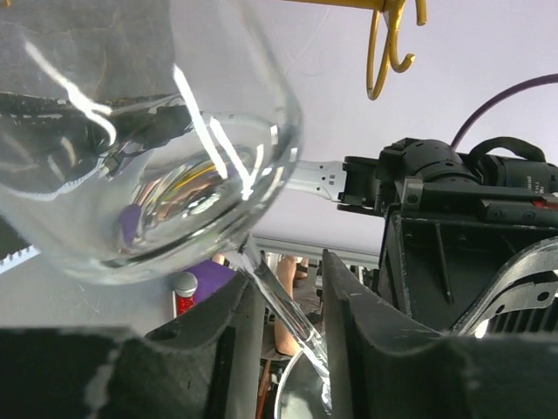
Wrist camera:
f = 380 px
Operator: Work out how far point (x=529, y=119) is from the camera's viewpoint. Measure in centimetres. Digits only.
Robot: 77.4
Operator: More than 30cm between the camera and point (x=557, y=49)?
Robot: yep
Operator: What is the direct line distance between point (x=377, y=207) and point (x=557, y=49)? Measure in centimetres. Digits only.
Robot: 66.9
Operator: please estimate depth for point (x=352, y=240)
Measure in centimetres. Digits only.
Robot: 92.5
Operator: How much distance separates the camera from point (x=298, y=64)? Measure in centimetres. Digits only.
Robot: 82.0
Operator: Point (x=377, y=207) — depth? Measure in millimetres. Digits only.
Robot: 382
